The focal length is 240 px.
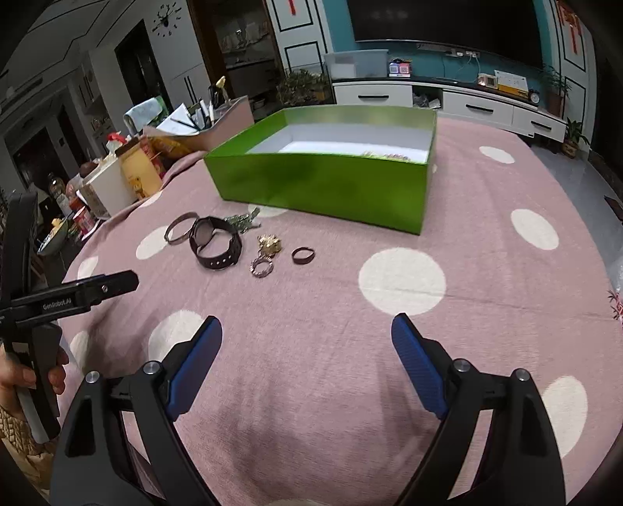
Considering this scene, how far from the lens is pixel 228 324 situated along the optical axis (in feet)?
0.614

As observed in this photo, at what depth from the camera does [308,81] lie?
5.373 ft

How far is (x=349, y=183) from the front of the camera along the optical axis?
0.209 metres

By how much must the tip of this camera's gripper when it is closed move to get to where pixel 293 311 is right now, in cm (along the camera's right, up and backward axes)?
(-1.3, -0.9, -5.6)

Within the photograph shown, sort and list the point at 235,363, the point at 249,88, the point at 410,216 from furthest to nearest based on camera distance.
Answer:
the point at 249,88 → the point at 410,216 → the point at 235,363

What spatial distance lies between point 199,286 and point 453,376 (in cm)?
22.7

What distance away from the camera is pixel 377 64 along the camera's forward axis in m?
1.306

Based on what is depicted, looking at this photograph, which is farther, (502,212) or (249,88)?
(249,88)

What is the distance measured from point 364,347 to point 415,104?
1.937m

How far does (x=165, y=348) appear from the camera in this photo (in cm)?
17.8

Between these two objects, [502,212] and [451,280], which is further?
[502,212]

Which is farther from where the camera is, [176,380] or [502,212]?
[502,212]

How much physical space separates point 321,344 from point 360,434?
0.071 metres

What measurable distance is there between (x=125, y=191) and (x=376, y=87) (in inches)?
68.46

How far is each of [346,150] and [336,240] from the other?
214 millimetres

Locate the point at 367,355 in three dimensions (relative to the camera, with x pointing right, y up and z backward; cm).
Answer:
(4.0, -6.9, -14.8)

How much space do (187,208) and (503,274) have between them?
1.387 ft

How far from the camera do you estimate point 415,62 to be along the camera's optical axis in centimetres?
135.8

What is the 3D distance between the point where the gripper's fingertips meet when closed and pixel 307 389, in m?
0.054

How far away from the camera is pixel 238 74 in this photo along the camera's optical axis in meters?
2.469

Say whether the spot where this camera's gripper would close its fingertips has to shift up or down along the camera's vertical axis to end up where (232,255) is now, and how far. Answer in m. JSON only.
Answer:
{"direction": "up", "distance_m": 0.034}

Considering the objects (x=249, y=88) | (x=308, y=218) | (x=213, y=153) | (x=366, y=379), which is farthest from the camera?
(x=249, y=88)

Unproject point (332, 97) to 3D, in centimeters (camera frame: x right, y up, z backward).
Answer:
(20.6, 132.1, -172.3)

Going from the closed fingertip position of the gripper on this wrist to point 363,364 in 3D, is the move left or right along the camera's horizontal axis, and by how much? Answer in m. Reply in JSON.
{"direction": "right", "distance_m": 0.036}

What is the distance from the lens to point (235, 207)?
313 millimetres

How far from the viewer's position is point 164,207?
0.380m

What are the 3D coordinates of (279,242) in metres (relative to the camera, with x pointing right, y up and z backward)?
(-0.028, 0.010, -0.233)
